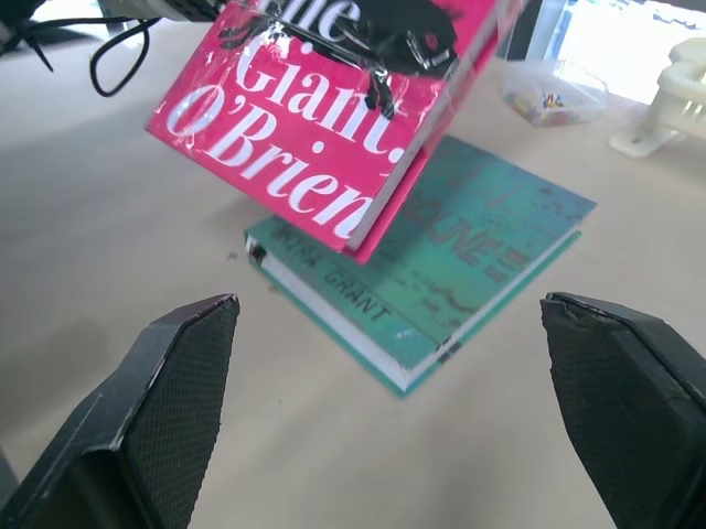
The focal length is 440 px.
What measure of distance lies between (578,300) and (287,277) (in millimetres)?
237

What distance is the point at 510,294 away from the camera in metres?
0.294

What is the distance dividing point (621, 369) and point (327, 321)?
0.233 m

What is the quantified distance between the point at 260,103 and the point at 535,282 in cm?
23.6

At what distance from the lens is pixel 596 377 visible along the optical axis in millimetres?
78

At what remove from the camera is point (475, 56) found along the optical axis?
202mm

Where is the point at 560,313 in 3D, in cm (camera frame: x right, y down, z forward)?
(4.6, 1.1, 9.4)

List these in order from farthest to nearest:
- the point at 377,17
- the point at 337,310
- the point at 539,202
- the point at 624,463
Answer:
the point at 539,202, the point at 337,310, the point at 377,17, the point at 624,463

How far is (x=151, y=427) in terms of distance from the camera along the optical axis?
2.43 inches

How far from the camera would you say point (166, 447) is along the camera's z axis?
64 mm

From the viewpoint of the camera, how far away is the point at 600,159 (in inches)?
18.64

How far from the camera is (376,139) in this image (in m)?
0.202

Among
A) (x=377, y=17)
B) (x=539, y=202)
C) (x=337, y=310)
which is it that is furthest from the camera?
(x=539, y=202)

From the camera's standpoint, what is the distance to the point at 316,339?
0.955 ft

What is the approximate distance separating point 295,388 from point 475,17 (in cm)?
21.8

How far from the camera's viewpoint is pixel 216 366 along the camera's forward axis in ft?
0.285

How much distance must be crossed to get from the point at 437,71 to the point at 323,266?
147 millimetres

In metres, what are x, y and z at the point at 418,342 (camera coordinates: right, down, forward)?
(0.041, 0.046, 0.254)

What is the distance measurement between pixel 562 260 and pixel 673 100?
22.7 cm

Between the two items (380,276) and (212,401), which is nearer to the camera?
(212,401)

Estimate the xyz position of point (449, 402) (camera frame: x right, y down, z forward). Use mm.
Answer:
(60, 82, 256)

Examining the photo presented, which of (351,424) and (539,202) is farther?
(539,202)

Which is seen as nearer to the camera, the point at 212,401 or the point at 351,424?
the point at 212,401
